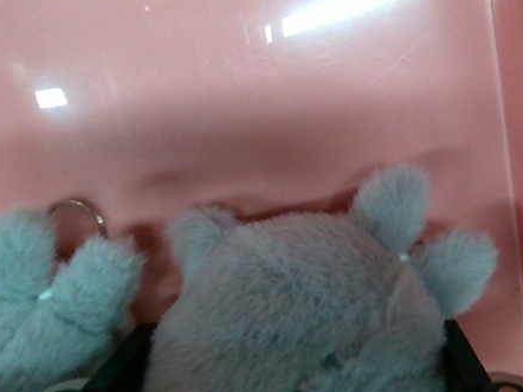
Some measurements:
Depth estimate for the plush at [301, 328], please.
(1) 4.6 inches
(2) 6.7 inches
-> (1) 4.6 inches
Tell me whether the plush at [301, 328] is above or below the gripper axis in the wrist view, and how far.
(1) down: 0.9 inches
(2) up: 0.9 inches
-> (2) up: 0.9 inches
